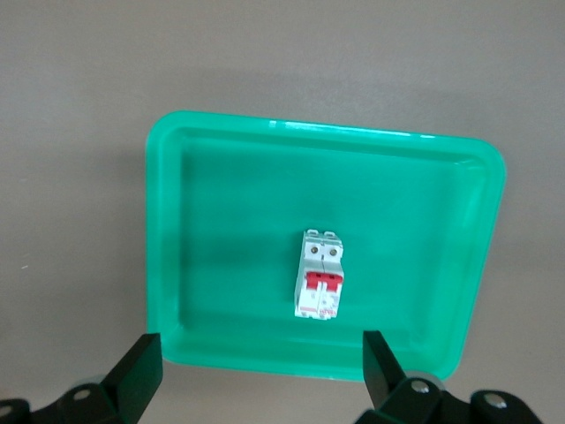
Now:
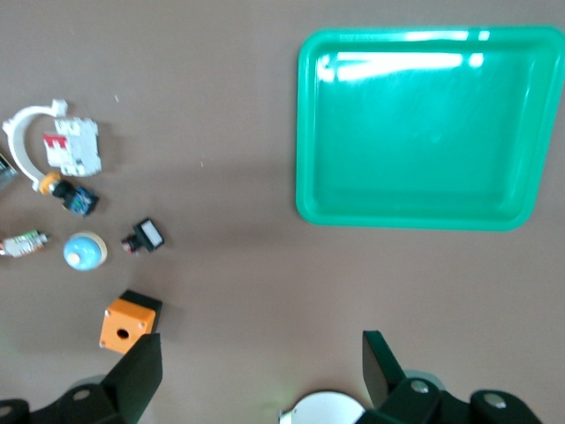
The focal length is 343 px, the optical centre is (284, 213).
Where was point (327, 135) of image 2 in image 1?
[196, 245]
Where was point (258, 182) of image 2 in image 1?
[104, 298]
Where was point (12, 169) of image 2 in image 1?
out of view
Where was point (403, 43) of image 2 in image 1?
[294, 138]
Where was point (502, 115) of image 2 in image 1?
[425, 237]
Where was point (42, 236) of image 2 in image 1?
out of view
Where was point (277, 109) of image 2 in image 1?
[128, 206]
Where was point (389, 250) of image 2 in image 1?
[281, 392]
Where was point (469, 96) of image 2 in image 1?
[383, 210]
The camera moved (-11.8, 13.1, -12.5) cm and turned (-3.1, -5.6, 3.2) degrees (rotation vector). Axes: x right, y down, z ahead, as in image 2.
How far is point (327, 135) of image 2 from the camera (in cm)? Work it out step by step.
Match in image 1: (196, 245)
Lens distortion: small
With the camera's turn undone = (196, 245) rotated by (3.1, 5.6, -3.2) degrees = (233, 230)
Shift in y = 230 − 135 = 95 px
Pixels from centre = 230 − 213 = 17 px
Depth = (focal length × move down − pixels from centre × move ahead) ÷ shift = (343 × 13.1 − 17 × (-12.5)) ÷ 95 = (4493.3 − (-212.5)) ÷ 95 = 4705.8 ÷ 95 = 49.5 cm
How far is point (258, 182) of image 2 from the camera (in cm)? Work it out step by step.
Match in image 1: (104, 298)
Lens distortion: small
With the camera's turn undone = (104, 298) rotated by (3.1, 5.6, -3.2) degrees = (151, 284)
Shift in x = 151 − 258 = -107 px
Pixels from centre = 151 − 284 = -133 px
Depth = (focal length × move right − pixels from centre × move ahead) ÷ shift = (343 × (-11.8) − (-133) × (-12.5)) ÷ (-107) = (-4047.4 − 1662.5) ÷ (-107) = -5709.9 ÷ (-107) = 53.4 cm
